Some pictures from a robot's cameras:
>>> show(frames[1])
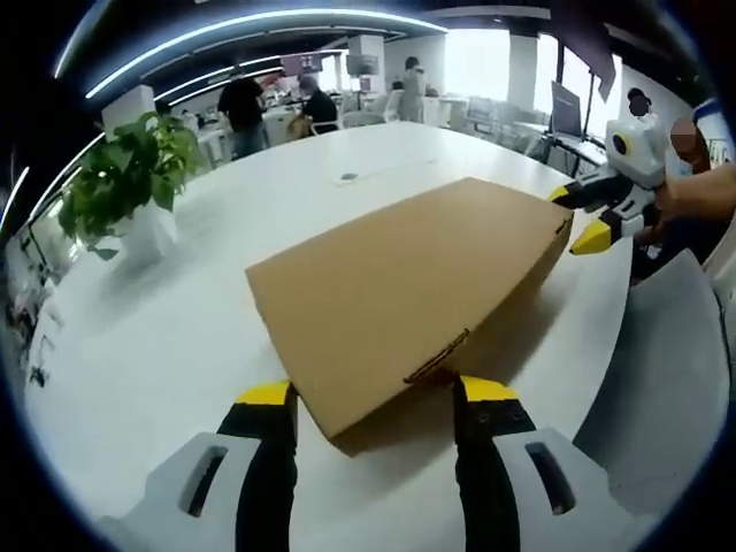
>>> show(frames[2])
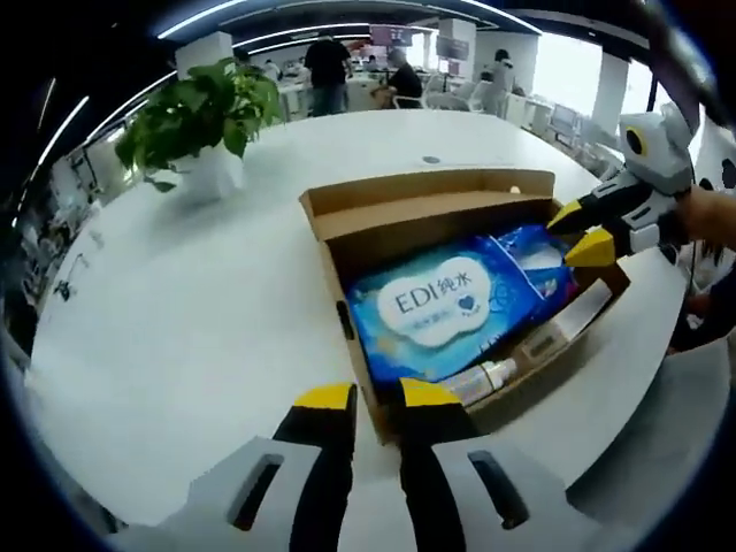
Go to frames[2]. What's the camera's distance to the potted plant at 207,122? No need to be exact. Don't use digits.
two hundred seventy-two millimetres
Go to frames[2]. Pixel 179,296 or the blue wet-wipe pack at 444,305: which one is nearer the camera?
the blue wet-wipe pack at 444,305
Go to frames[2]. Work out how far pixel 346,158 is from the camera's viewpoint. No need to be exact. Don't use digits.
five hundred seven millimetres
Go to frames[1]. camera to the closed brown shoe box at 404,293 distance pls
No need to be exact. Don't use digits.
one hundred twenty-seven millimetres
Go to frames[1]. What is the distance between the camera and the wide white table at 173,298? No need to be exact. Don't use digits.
two hundred seventy-nine millimetres
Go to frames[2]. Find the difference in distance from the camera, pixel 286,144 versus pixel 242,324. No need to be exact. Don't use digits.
three hundred seventy-two millimetres
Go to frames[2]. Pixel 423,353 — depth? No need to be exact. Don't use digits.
one hundred ninety-one millimetres
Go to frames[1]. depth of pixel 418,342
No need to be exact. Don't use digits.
one hundred three millimetres
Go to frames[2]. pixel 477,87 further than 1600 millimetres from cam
yes
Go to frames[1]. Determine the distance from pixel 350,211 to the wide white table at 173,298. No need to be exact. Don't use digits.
three hundred thirty-nine millimetres
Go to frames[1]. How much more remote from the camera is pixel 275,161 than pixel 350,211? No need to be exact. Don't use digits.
two hundred seventy-six millimetres
